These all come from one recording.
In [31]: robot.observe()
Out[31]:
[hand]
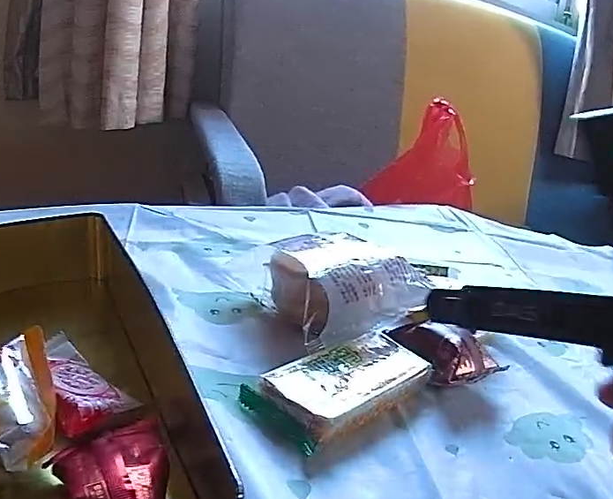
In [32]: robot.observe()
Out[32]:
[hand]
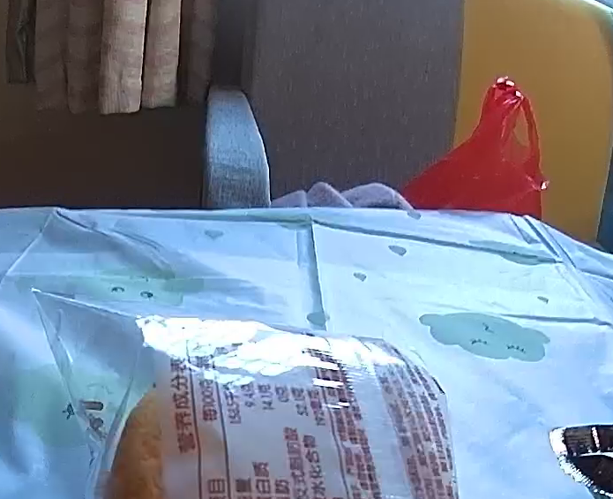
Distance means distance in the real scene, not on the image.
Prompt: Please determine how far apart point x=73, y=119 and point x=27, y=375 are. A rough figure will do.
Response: 110cm

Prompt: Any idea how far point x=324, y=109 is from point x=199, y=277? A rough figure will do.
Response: 73cm

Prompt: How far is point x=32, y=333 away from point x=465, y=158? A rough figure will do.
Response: 55cm

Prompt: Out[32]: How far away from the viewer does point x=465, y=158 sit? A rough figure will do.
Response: 64cm

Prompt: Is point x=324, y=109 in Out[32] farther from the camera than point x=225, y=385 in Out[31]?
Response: yep

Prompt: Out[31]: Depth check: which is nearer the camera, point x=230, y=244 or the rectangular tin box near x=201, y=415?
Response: the rectangular tin box near x=201, y=415

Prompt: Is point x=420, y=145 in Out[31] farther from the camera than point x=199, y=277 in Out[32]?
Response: yep

